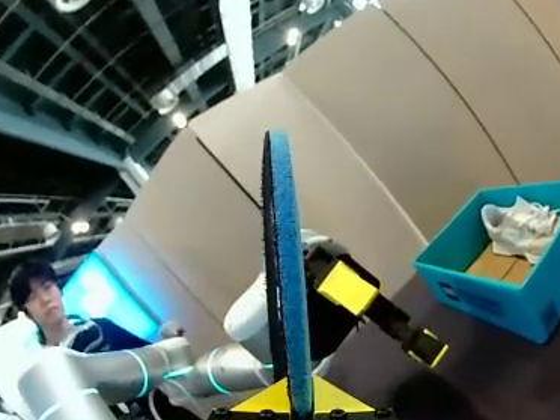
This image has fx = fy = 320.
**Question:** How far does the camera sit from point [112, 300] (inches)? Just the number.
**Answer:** 67.8

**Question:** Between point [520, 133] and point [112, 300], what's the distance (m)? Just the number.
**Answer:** 2.816

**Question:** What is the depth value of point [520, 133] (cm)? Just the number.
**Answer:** 160.0

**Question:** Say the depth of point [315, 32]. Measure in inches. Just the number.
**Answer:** 199.3

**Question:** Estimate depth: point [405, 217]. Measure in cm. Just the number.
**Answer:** 195.7

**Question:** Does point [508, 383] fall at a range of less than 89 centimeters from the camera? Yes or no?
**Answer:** yes

